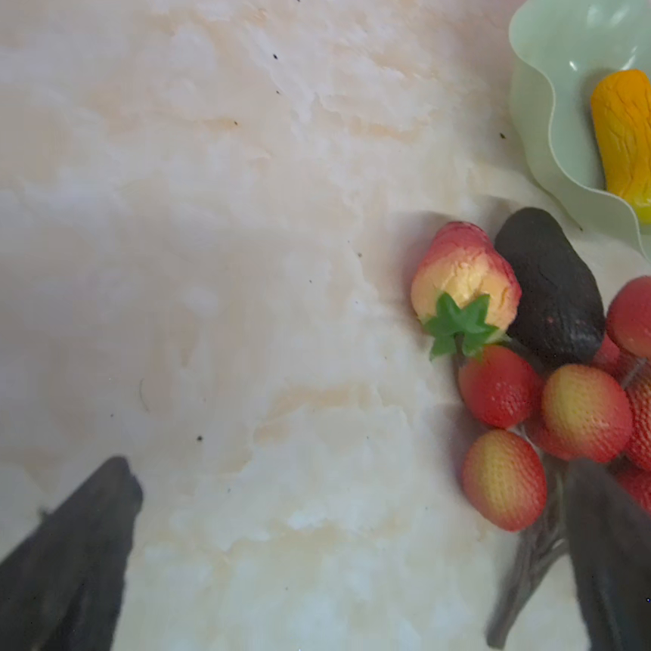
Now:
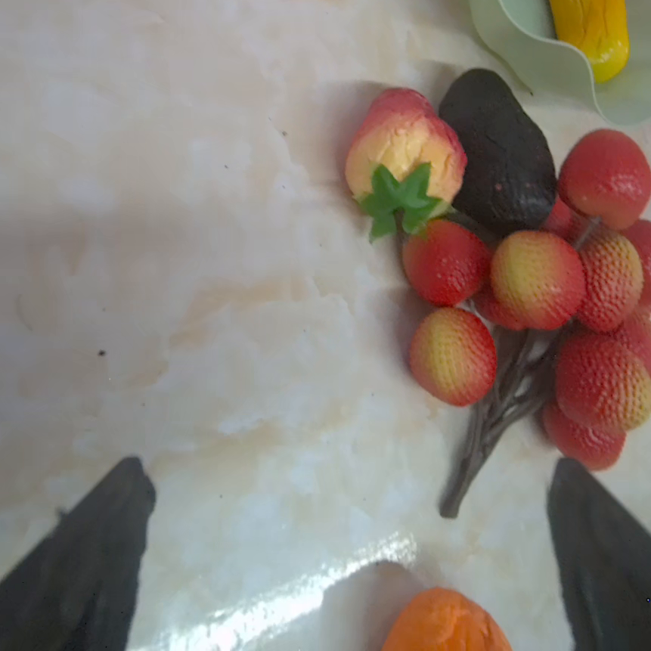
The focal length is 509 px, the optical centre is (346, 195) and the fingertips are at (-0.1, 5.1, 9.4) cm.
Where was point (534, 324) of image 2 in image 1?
[583, 456]
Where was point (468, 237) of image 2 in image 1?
[521, 365]
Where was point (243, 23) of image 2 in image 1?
[331, 159]
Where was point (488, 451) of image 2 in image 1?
[536, 582]
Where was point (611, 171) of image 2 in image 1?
out of view
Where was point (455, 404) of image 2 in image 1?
[505, 529]
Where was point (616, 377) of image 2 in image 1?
out of view
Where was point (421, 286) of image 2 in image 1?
[475, 407]
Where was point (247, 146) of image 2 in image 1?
[329, 264]
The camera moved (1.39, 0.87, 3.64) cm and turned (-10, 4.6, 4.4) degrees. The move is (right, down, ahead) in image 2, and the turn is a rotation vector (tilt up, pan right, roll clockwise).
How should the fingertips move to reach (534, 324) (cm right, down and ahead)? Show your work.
In image 1: (583, 456)
Lens distortion: small
With the camera's turn undone = (583, 456) rotated by (10, -4.6, -4.4) degrees = (536, 331)
Parallax in y = 331 - 324 = 7 px, too small to triangulate
Depth ≈ 20.5 cm
Right of the camera ≈ 7.6 cm
Down from the camera ≈ 4.9 cm
Offset = (right, down, depth) - fingertips = (7.6, 4.9, 20.5) - (-0.1, 5.1, 9.4) = (7.7, -0.2, 11.1) cm
Would the fingertips close on that exact spot? no
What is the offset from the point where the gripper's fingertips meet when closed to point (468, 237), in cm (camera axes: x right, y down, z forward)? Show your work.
In image 1: (521, 365)
Lens distortion: small, but non-square pixels can throw off triangulation
Depth ≈ 22.3 cm
Right of the camera = (x - centre x) * depth / focal length = (468 - 346) * 22.3 / 509 = 5.3 cm
Down from the camera = (y - centre y) * depth / focal length = (237 - 195) * 22.3 / 509 = 1.8 cm
Offset = (right, down, depth) - fingertips = (5.3, 1.8, 22.3) - (-0.1, 5.1, 9.4) = (5.4, -3.3, 12.9) cm
Would the fingertips close on that exact spot? no
